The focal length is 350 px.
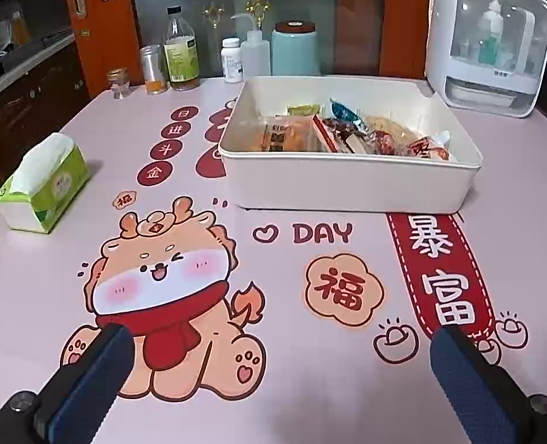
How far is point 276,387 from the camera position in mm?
276

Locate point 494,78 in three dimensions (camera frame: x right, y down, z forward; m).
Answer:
(0.446, -0.293, 0.573)

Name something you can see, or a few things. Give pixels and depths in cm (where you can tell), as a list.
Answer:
- green tissue pack (42, 185): 40.2 cm
- pale green canister (294, 50): 66.8 cm
- white cabinet appliance (488, 44): 56.0 cm
- white bin (350, 182): 39.2 cm
- snacks (339, 136)
- bench (339, 441): 23.7 cm

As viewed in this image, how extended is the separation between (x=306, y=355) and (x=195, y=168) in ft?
1.07

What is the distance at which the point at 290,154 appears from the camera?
0.37 m

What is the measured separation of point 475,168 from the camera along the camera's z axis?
35.5cm

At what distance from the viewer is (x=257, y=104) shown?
0.58m

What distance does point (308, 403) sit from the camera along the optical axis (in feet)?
0.86

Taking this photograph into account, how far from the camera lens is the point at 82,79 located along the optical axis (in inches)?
67.73

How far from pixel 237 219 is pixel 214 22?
0.58m

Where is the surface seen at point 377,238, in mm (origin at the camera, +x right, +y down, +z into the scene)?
(120, 19, 395)

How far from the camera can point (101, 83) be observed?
829 millimetres

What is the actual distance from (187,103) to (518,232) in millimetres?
646

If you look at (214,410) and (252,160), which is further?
(252,160)

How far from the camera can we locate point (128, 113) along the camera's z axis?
27.02 inches

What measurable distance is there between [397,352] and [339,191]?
0.19 metres

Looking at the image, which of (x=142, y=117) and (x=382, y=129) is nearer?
(x=382, y=129)

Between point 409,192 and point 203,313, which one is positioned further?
point 409,192
